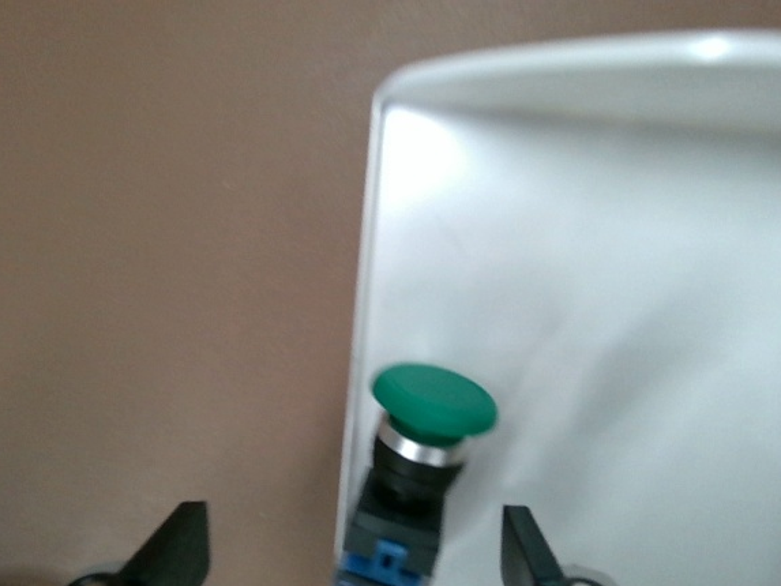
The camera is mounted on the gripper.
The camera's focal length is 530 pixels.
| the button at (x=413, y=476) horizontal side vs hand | Right. |
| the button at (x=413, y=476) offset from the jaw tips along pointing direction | 1 cm. |
